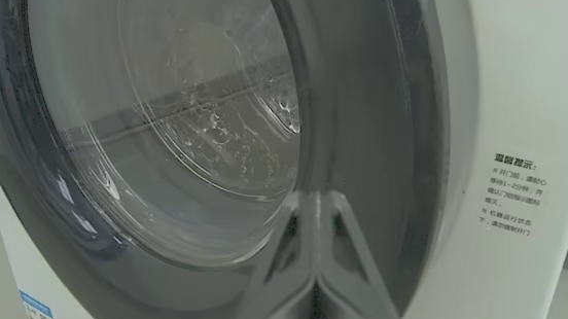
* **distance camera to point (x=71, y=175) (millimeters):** 452
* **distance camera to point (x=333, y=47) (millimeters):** 242
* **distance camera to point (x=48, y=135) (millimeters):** 454
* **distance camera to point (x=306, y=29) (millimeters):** 249
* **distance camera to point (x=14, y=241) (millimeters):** 566
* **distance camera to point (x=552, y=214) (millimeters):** 251
